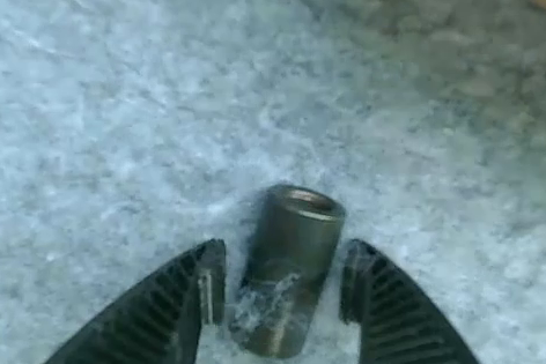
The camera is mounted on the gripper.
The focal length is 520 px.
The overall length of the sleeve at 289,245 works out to 0.04 m.
